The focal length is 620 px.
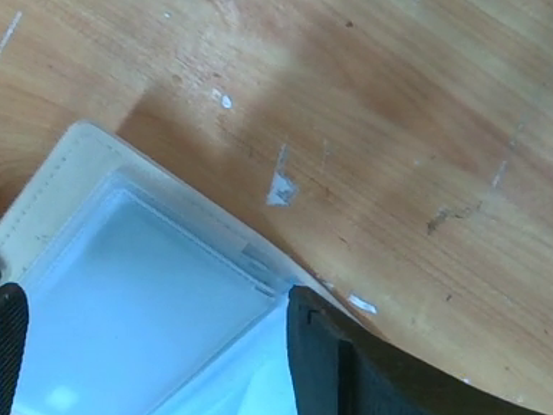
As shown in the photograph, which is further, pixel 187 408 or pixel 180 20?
pixel 187 408

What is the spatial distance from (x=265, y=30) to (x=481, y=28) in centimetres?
5.2

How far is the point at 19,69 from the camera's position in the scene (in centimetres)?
17.8

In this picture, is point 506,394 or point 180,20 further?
point 506,394

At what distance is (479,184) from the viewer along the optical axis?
0.552ft

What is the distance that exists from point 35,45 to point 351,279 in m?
0.12

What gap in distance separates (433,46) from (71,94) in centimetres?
10.1

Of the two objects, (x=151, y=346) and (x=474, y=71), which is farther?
(x=151, y=346)

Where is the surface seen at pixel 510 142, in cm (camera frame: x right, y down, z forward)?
(5.7, -1.6, 16.4)

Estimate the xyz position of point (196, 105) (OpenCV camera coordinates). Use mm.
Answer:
(-23, -29, 173)

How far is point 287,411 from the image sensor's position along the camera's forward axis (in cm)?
19.2

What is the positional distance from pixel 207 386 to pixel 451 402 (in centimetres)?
12.1

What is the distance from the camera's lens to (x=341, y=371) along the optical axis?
0.10m

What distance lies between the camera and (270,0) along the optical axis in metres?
0.16

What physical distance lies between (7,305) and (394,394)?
0.08m

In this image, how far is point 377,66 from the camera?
162 millimetres

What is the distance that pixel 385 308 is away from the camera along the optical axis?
0.605 feet

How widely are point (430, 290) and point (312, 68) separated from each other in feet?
0.23

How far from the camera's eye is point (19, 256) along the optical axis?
161 mm

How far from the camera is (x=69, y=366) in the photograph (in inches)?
7.11

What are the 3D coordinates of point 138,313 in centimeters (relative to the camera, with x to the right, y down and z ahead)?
(-4.1, 3.1, 17.6)
